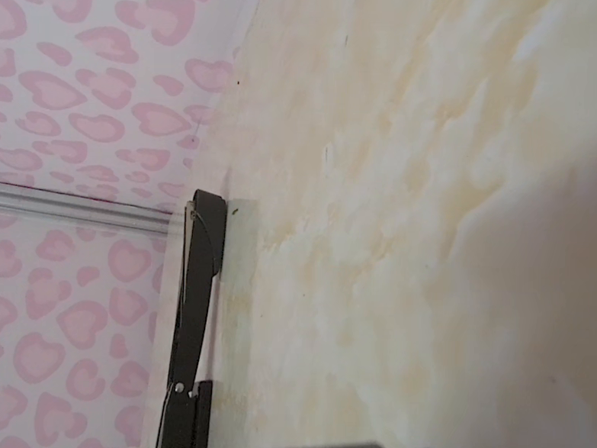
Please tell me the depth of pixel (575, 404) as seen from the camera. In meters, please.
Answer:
Roughly 0.095 m from the viewpoint.
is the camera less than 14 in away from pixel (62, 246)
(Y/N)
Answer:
N
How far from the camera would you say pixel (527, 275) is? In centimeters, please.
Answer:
Pixel (527, 275) sits about 10.9 cm away.
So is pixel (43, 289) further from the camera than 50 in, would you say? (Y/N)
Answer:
N
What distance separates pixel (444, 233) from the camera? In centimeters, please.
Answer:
I'd estimate 13.9 cm.
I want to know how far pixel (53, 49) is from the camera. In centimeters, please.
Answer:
54.9 cm, roughly.
